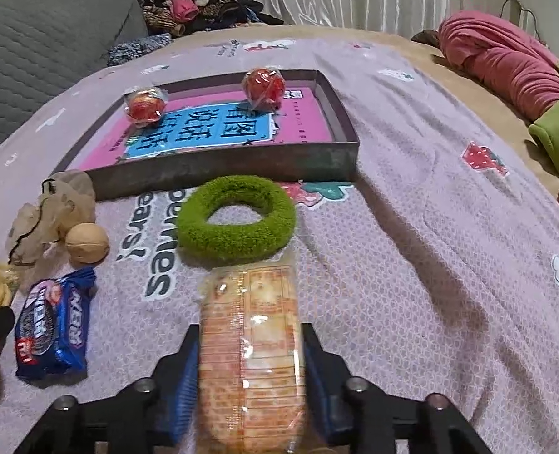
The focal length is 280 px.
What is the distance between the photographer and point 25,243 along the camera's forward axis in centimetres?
13.1

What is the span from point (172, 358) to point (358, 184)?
18.6cm

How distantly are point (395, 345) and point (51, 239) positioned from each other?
0.23 metres

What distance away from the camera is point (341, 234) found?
0.18m

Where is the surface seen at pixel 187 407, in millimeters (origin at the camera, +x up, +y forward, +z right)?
(-57, 72, -28)

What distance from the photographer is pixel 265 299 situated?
0.357 feet

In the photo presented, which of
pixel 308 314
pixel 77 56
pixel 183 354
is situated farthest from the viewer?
pixel 77 56

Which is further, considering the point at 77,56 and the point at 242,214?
the point at 77,56

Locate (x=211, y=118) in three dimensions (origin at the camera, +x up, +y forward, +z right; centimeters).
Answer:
(13.5, 31.8, -8.0)

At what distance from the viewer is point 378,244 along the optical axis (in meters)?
0.17

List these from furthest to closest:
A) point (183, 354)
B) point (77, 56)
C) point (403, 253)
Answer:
point (77, 56) > point (403, 253) > point (183, 354)

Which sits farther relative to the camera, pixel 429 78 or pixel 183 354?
pixel 429 78

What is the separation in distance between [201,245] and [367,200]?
126mm

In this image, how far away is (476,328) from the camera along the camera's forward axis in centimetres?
11.4

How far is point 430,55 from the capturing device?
788mm

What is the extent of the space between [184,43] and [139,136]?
100.6 cm

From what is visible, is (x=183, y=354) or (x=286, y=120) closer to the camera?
(x=183, y=354)

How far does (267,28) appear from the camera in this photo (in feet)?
3.76

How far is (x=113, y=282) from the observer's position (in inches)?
6.07

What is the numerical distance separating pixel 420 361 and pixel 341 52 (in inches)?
25.89

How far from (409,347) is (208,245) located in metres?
0.12

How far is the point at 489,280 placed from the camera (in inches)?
5.46

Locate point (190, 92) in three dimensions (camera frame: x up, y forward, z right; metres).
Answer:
(0.211, 0.379, -0.130)
